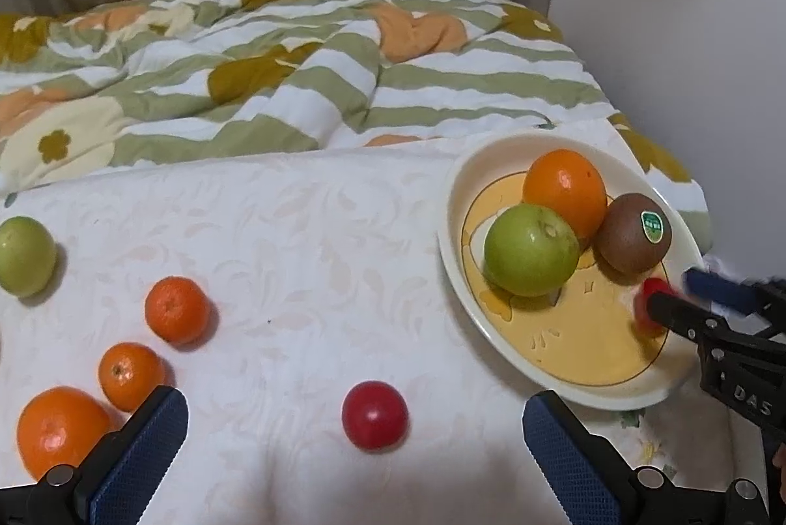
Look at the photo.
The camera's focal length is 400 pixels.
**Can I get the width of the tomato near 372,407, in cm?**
3.0 cm

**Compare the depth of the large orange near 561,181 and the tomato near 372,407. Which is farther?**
The large orange

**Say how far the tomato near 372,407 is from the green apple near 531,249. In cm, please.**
10.8 cm

